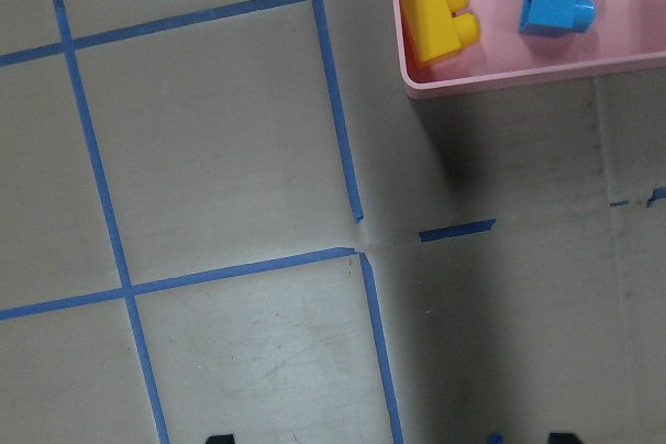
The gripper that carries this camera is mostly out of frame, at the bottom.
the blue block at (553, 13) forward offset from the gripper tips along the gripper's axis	295 mm
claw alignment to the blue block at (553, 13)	152 mm right, then 230 mm up
